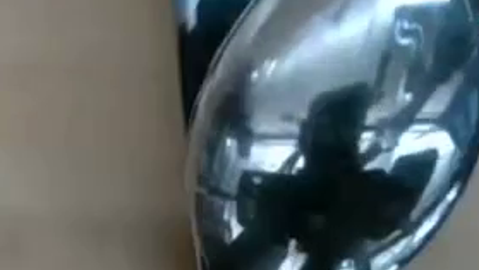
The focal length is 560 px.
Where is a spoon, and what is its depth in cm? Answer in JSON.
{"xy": [344, 105], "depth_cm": 7.4}
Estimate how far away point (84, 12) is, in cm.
7.6
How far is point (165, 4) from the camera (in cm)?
7.5
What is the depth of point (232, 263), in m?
0.085
